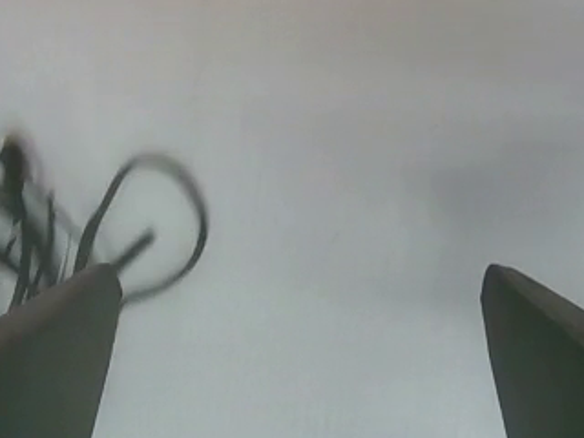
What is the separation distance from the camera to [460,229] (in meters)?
0.335

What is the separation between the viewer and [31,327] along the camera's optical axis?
107mm

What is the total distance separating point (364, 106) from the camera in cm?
35.0

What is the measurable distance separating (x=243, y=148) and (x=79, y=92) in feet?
0.361

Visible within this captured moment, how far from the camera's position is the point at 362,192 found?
1.154ft

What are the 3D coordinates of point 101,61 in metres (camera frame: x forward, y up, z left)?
(0.404, 0.090, 0.108)

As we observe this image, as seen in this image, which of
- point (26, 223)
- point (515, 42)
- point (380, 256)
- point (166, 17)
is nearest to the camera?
point (515, 42)

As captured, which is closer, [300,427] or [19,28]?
[300,427]

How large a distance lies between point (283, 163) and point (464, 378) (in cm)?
13.8

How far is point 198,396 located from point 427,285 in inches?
5.61

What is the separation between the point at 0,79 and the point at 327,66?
0.209m

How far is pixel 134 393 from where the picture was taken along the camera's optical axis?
1.332 ft

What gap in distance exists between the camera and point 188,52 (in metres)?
0.384

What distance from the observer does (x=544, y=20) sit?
317 millimetres

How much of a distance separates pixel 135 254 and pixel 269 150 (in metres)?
0.099

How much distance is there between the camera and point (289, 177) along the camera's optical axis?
36.5 cm

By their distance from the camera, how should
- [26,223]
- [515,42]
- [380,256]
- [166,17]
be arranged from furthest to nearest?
[26,223]
[166,17]
[380,256]
[515,42]

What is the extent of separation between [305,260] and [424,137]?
86 millimetres

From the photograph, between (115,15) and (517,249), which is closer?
(517,249)

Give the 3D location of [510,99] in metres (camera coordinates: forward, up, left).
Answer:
(0.324, 0.055, -0.100)

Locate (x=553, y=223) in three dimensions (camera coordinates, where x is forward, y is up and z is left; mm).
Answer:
(319, -2, -118)

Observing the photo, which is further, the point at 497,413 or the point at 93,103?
the point at 93,103

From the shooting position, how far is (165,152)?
391 millimetres
